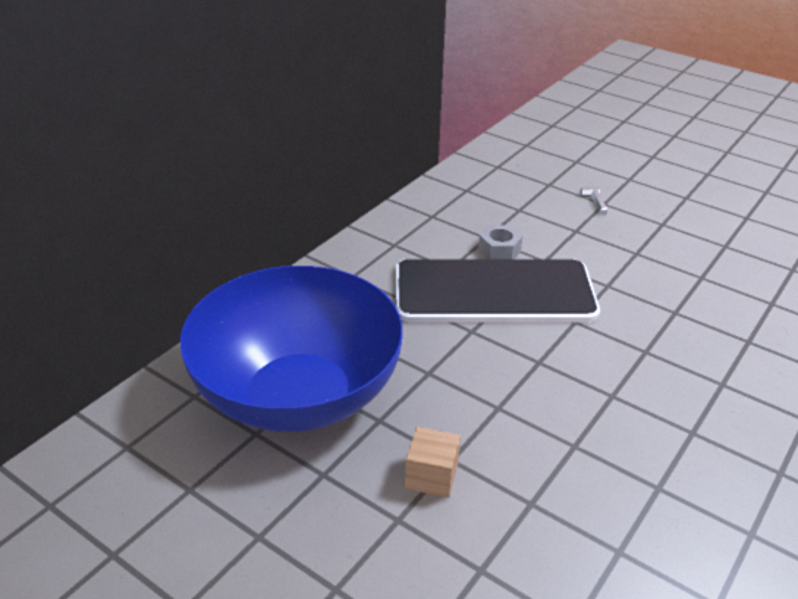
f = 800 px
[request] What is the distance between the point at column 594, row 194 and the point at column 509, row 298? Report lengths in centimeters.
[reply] Around 19.0 cm.
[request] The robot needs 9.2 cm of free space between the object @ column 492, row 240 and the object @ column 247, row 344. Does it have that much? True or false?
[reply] True.
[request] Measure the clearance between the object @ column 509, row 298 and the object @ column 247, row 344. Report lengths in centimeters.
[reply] Around 4.8 cm.
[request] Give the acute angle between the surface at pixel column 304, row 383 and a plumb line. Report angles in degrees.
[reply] Around 90 deg.
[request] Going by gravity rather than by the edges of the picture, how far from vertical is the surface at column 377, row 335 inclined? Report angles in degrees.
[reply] Around 36 deg.
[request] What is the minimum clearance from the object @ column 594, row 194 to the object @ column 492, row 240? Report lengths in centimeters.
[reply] Around 9.9 cm.
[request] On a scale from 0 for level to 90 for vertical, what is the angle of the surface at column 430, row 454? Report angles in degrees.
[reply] Around 0 deg.
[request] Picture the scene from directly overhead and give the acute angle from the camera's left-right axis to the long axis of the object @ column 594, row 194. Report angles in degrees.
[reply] Around 86 deg.
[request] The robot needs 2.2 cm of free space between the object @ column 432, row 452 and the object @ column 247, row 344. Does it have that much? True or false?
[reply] True.
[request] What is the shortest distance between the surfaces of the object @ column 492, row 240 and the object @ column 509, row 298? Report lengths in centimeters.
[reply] Around 0.4 cm.
